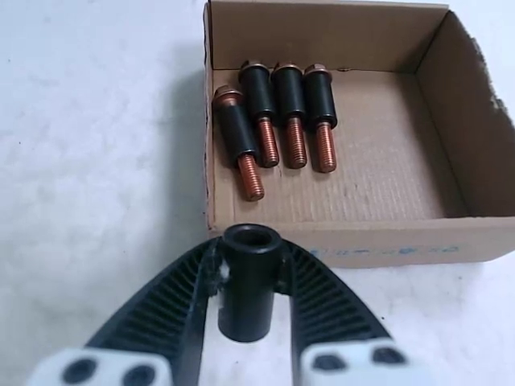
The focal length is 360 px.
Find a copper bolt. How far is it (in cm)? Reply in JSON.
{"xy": [324, 133], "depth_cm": 21.7}
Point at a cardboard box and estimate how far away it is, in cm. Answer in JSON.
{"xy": [419, 192], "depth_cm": 21.4}
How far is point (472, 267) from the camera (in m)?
0.194
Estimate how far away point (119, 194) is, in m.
0.199
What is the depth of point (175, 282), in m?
0.105
